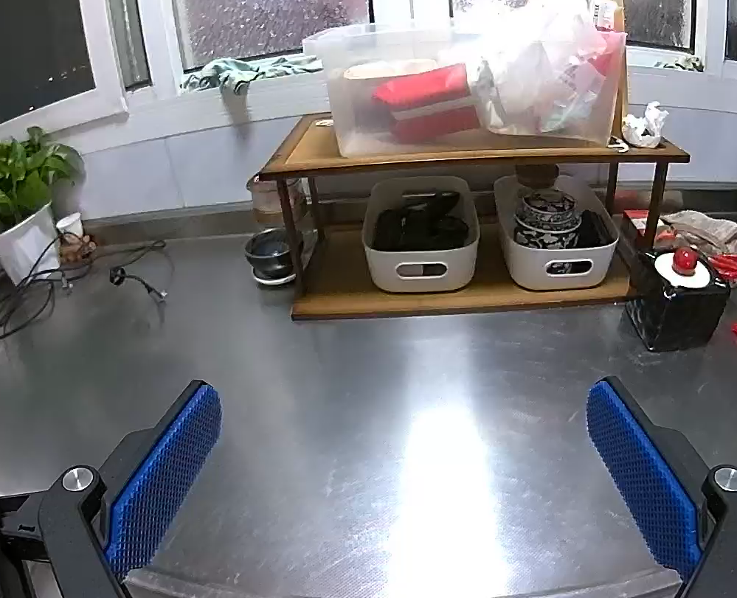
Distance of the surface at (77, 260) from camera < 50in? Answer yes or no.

Yes.

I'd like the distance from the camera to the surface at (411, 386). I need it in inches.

17.6

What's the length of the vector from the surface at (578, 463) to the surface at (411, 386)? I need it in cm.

18.0

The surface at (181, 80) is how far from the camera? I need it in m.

0.629

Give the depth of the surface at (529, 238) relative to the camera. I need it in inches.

19.6

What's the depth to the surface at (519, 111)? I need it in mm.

408

